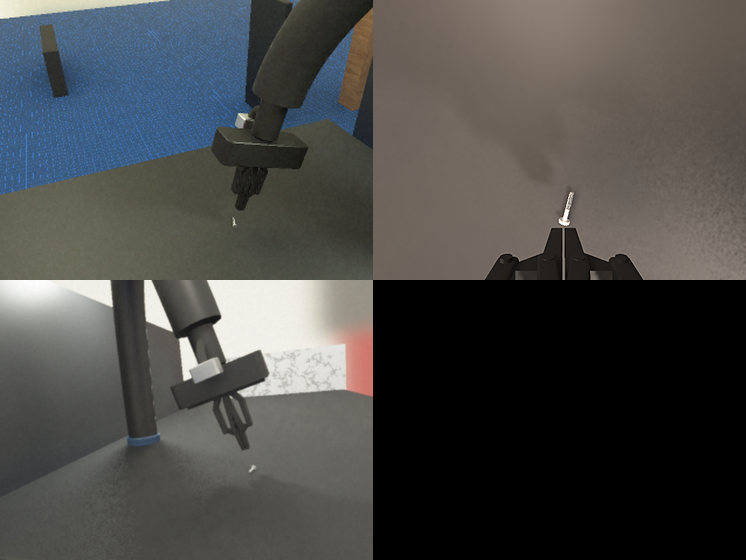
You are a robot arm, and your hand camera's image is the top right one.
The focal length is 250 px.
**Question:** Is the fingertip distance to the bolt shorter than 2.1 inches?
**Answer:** yes

